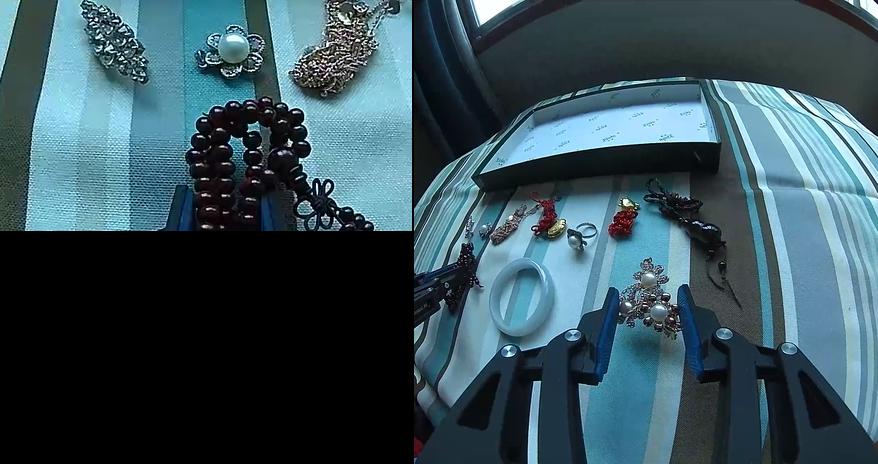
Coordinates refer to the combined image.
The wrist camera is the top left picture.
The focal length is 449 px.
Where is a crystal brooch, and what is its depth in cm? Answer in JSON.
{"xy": [114, 41], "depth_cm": 15.2}
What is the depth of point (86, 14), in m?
0.159
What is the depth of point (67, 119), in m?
0.141
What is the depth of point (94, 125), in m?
0.141
